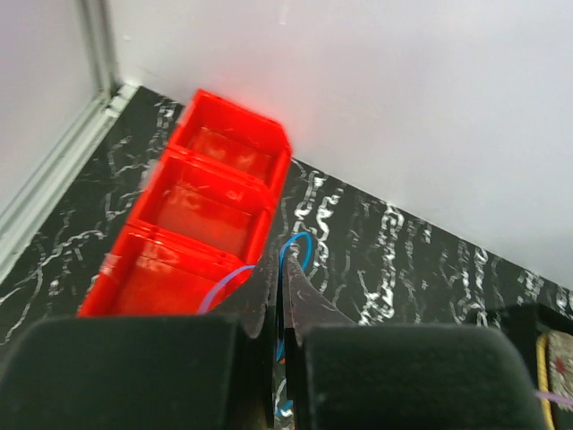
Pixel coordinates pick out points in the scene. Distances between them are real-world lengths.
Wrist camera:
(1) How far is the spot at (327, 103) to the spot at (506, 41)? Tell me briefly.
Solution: Somewhere around 22.3 centimeters.
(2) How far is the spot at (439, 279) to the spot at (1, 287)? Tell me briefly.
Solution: Somewhere around 67.0 centimeters.
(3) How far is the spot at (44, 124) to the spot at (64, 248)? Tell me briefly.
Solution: Somewhere around 18.0 centimeters.
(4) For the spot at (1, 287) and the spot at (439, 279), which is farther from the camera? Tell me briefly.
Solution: The spot at (439, 279) is more distant.
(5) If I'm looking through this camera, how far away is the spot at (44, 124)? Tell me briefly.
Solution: The camera is 48.3 centimeters from the spot at (44, 124).
